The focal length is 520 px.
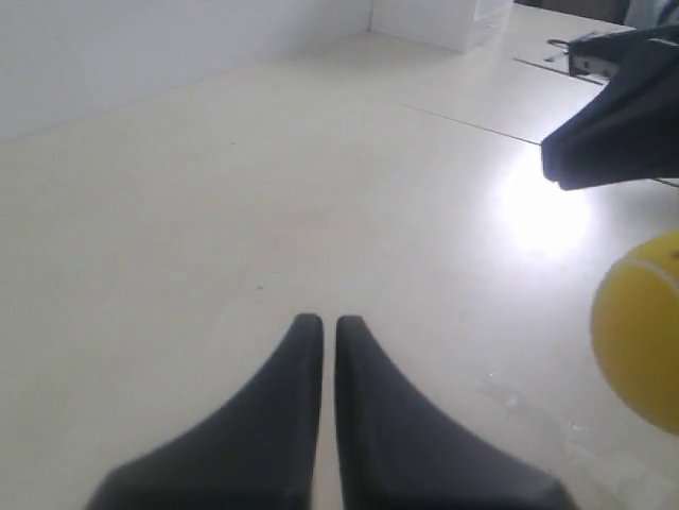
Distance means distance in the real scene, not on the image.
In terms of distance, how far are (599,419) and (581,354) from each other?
0.059 m

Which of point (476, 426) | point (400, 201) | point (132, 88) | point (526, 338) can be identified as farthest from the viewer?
point (132, 88)

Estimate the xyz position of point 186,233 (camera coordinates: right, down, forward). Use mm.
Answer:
(-137, 2, 476)

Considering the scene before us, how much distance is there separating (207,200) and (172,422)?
0.844 ft

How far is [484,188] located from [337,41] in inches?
24.41

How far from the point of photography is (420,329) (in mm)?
402

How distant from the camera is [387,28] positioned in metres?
1.187

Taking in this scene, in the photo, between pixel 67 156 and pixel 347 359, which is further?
pixel 67 156

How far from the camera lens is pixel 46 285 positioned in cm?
40.3

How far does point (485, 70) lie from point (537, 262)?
636 mm

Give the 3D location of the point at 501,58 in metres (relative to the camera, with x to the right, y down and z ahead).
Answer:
(0.343, -0.360, 1.100)

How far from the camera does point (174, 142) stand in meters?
0.624

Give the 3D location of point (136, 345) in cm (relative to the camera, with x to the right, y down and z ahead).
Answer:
(-13.8, 7.9, 36.2)

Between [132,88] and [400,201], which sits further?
[132,88]

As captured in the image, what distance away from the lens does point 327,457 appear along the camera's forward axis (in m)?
0.306

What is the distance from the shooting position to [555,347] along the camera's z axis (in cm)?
40.1

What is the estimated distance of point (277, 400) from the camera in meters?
0.078

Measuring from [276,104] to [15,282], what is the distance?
0.450 metres

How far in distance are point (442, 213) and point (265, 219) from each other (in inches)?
7.32

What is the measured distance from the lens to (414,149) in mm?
678

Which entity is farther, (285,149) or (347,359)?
(285,149)

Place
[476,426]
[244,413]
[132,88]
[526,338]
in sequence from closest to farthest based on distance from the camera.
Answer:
1. [244,413]
2. [476,426]
3. [526,338]
4. [132,88]

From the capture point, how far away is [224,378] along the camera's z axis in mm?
345
